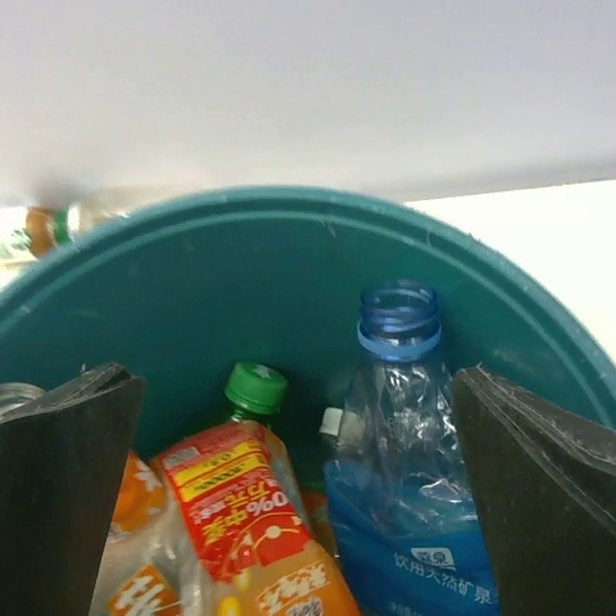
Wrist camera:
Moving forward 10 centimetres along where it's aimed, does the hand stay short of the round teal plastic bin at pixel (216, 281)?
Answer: nope
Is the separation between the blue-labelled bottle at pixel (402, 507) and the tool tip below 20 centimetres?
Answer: yep
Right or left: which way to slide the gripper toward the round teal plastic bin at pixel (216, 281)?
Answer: left
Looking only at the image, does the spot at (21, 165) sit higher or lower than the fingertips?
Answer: higher
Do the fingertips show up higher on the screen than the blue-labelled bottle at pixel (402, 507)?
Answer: yep
